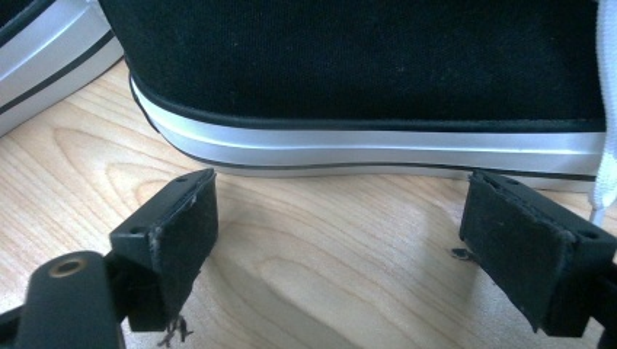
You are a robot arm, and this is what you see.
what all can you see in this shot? two dark shoes with silvery soles, a white lace or cord, a light wood-grain surface and the black gripper fingers.
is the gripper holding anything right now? no, nothing between the fingers
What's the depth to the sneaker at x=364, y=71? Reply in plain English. The sneaker at x=364, y=71 is at a depth of 78 mm.
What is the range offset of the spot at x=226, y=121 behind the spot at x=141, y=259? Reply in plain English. Relative to the camera, the spot at x=226, y=121 is deeper than the spot at x=141, y=259 by 26 mm.
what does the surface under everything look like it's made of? it looks like pale wood, or something with a wood-grain finish.
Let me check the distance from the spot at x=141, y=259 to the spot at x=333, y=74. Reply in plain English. The spot at x=333, y=74 lies at a distance from the spot at x=141, y=259 of about 59 mm.
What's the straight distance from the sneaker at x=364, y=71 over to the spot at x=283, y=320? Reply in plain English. The Euclidean distance from the sneaker at x=364, y=71 to the spot at x=283, y=320 measures 72 mm.
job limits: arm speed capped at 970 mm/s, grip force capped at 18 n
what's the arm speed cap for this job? the arm speed is capped at 970 mm/s.
